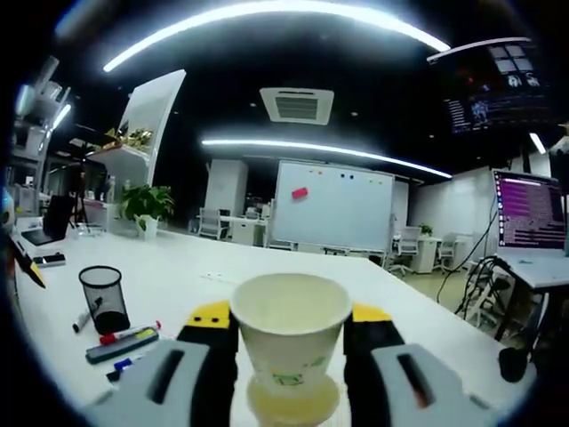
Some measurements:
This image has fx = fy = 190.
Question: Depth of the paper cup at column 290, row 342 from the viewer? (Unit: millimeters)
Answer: About 71 millimeters.

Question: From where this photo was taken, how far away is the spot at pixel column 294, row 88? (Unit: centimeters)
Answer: Estimated at 189.5 centimeters.

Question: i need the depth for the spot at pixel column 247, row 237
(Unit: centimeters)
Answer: Maybe 310.4 centimeters.

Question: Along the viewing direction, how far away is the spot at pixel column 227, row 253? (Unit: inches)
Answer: 34.3 inches.

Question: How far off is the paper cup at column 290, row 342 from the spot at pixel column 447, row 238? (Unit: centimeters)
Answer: About 445.3 centimeters.

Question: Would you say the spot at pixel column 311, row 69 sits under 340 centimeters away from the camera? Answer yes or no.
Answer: yes

